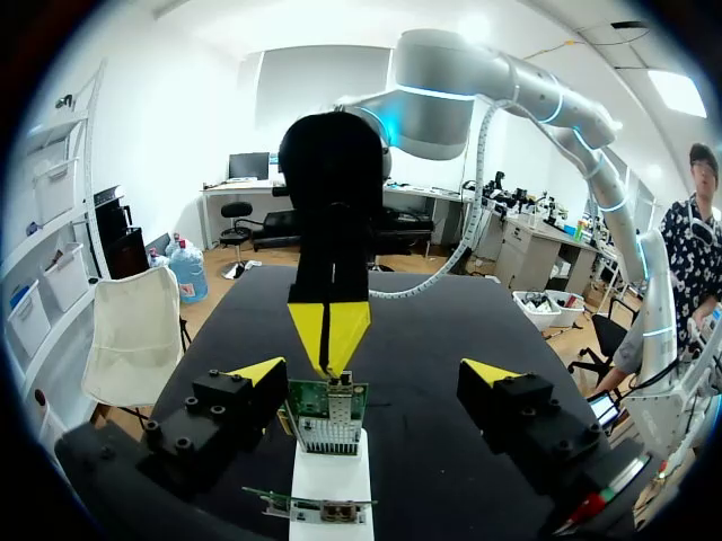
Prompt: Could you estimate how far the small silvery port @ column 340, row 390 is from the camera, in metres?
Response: approx. 0.141 metres

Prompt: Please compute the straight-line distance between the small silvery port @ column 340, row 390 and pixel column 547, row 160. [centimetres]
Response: approx. 360.8 centimetres

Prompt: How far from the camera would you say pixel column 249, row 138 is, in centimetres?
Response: approx. 237.9 centimetres

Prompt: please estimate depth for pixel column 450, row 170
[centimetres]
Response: approx. 260.0 centimetres

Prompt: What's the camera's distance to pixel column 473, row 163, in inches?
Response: approx. 100.0 inches

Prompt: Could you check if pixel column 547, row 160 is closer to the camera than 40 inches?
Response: no

